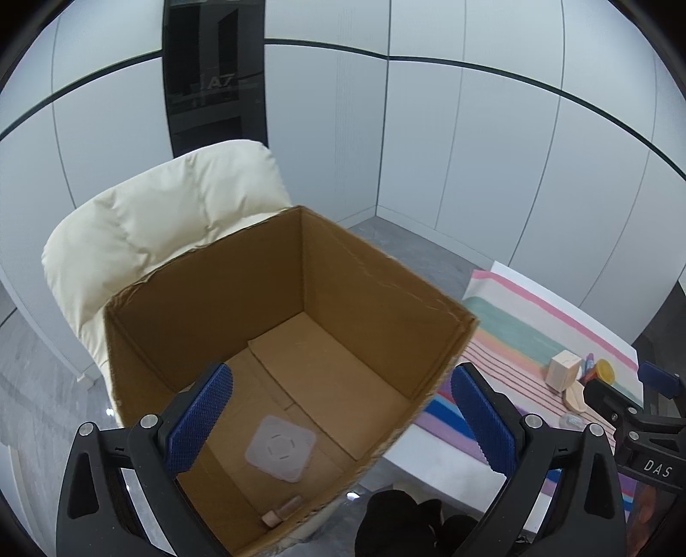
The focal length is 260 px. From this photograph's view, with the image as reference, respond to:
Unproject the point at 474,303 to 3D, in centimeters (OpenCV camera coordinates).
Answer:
(26.8, 2.9, 47.9)

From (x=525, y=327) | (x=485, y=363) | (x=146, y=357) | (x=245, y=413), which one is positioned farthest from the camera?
(x=525, y=327)

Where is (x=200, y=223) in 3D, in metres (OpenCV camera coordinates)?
(-0.273, -0.128, 0.448)

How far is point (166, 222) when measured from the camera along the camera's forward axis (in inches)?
15.36

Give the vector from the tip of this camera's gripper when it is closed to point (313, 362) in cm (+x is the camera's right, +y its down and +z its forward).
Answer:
(-4.5, 8.6, 28.9)

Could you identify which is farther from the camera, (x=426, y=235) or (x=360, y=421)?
(x=426, y=235)

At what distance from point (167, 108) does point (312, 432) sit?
94.0cm

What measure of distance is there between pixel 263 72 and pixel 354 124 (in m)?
0.58

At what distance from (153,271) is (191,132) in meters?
0.71

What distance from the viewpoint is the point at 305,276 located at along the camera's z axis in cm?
43.6

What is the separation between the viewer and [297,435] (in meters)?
0.31

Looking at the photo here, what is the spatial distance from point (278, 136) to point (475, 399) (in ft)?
3.59

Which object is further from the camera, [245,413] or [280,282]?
[280,282]

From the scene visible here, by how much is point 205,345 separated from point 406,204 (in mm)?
1414

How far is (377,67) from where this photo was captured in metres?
1.00

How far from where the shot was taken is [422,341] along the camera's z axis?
30.2 cm

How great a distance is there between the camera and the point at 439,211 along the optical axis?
135.0 centimetres

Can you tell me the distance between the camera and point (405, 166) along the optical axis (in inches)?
53.05

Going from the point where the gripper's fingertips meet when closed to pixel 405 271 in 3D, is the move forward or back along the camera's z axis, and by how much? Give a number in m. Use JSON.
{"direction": "forward", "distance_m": 0.144}

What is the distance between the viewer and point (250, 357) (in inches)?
16.39

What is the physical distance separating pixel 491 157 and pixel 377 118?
2.133ft

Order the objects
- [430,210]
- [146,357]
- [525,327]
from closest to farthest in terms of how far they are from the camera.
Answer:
[146,357], [525,327], [430,210]

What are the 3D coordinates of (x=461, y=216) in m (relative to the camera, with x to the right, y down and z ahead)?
(0.645, -0.392, 1.261)

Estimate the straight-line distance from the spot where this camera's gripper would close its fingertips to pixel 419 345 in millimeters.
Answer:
206

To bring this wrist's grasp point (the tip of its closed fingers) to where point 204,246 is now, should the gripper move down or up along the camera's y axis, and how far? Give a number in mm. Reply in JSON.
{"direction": "up", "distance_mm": 86}

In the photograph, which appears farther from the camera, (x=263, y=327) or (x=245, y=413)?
(x=263, y=327)

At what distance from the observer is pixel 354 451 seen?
0.31 m
